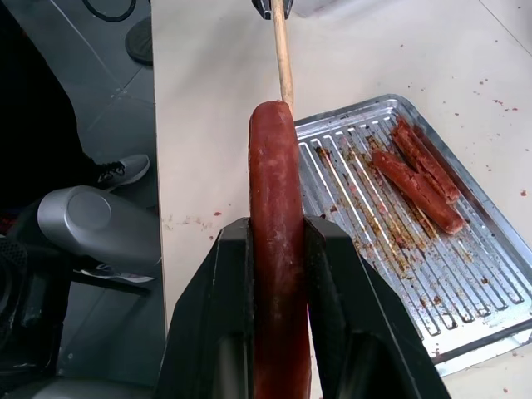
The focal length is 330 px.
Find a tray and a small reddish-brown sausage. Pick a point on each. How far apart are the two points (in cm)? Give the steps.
Tray: at (462, 284), depth: about 23.3 cm
Small reddish-brown sausage: at (409, 143), depth: about 27.8 cm
Offset across the image: about 11.0 cm
Depth offset = 27.8 - 23.3 = 4.5 cm
Straight-line distance = sqrt(offset across the image^2 + depth offset^2) = sqrt(11.0^2 + 4.5^2) = 11.9 cm
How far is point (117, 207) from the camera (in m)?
0.463
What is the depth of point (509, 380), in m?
0.204
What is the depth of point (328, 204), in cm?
27.1
